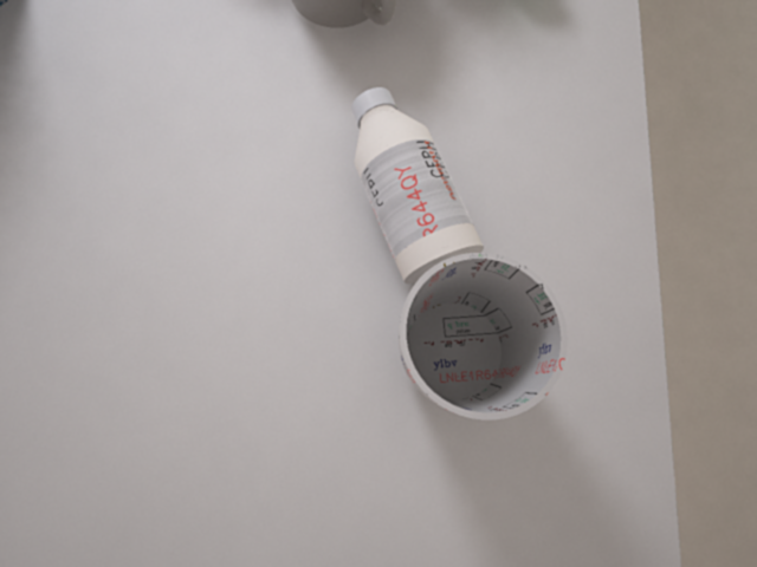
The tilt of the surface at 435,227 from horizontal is 4°.
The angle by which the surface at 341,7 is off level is 85°.
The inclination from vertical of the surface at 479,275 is 3°.
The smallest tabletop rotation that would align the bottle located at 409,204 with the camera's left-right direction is 68°.
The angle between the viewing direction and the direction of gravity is 14°.
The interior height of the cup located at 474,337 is 3.4 inches.
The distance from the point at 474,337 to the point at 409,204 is 3.9 inches.
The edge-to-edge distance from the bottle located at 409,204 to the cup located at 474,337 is 0.5 inches.
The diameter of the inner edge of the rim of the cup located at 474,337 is 2.9 inches.
